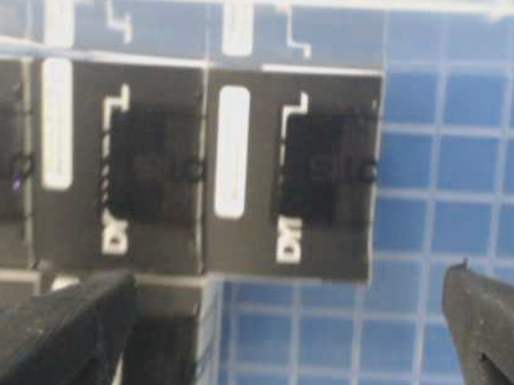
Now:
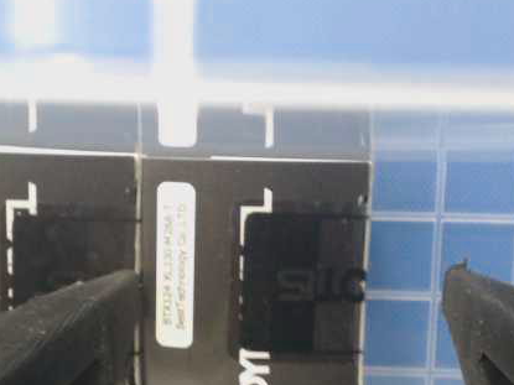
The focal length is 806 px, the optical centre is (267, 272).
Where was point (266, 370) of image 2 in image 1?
[298, 235]
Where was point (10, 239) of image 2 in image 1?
[107, 129]
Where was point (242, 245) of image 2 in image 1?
[283, 138]
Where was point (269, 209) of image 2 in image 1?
[305, 110]
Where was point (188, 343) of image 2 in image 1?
[240, 213]
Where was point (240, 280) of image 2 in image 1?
[281, 165]
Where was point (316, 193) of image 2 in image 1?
[341, 98]
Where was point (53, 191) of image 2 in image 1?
[141, 92]
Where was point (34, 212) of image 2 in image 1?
[125, 108]
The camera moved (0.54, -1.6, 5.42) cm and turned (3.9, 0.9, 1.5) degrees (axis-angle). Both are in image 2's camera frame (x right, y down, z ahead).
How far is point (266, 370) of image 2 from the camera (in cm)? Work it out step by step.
In image 1: (298, 235)
Lens distortion: small
Without the rotation = (298, 235) rotated by (-3.9, -0.9, -1.5) degrees = (285, 289)
Parallax in y = 289 - 370 = -81 px
Pixels from centre = 289 - 272 = 17 px
Depth = (focal length × move down - pixels from centre × move ahead) / parallax = (806 × (-1.6) - 17 × 5.42) / (-81) = (-1289.6 - 92.14) / (-81) = -1381.74 / (-81) = 17.1 cm
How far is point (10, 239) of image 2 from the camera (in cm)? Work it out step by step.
In image 1: (107, 129)
Lens distortion: small
Without the rotation = (107, 129) rotated by (-3.9, -0.9, -1.5) degrees = (92, 189)
Parallax in x = 92 - 10 = 82 px
Pixels from centre = 92 - 267 = -175 px
Depth = (focal length × move right - pixels from centre × move ahead) / parallax = (806 × 0.54 - (-175) × 5.42) / 82 = (435.24 - (-948.5)) / 82 = 1383.74 / 82 = 16.9 cm
